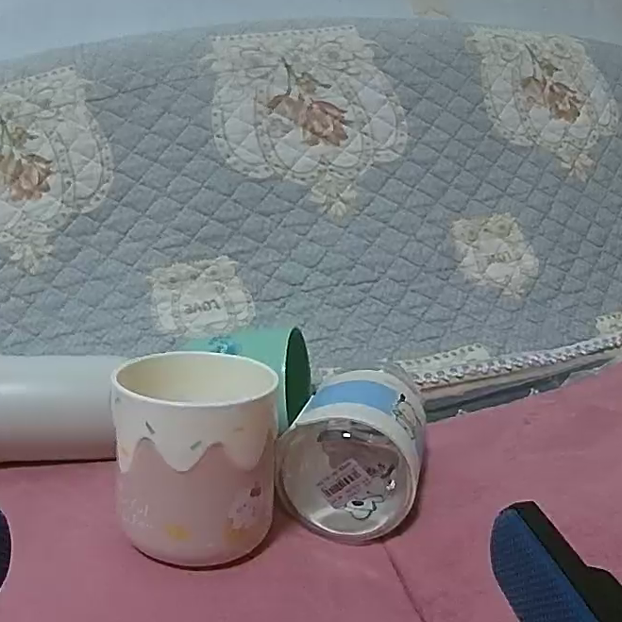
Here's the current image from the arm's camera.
Operator: Find the true width of the pink drip-pattern mug.
(A) 7.4 centimetres
(B) 3.8 centimetres
Robot: A
Operator: Which would the camera see as farther away: the teal cup or the pink drip-pattern mug?
(A) the teal cup
(B) the pink drip-pattern mug
Robot: A
